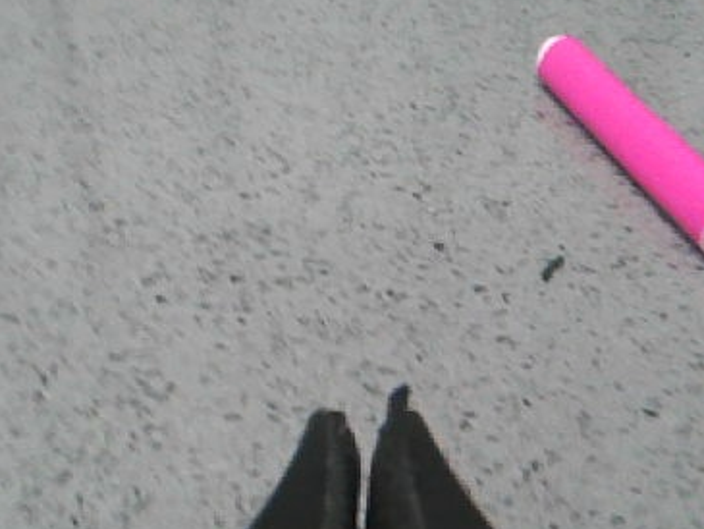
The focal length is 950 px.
Along the optical axis, what's the offset from the spot at pixel (367,501) to the spot at pixel (72,147)?
Answer: 15.7 cm
Along the optical axis, what's the offset from the spot at pixel (83,331) to the spot at pixel (369,163)?
Answer: 5.1 cm
Along the optical axis, what's the offset from the spot at pixel (417,228) to the spot at pixel (458,51)?
Answer: 7.9 cm
distance camera the spot at pixel (606,317)
Answer: 20.7 cm
Roughly how far is the spot at pixel (369,163) from the spot at pixel (72,147) in the actual scene?
Answer: 8.4 cm
distance the spot at pixel (367,501) and the spot at pixel (417,228)
Answer: 12.8 cm
What's the distance between the spot at pixel (606,317) and the spot at pixel (458,51)?
Answer: 13.5 cm
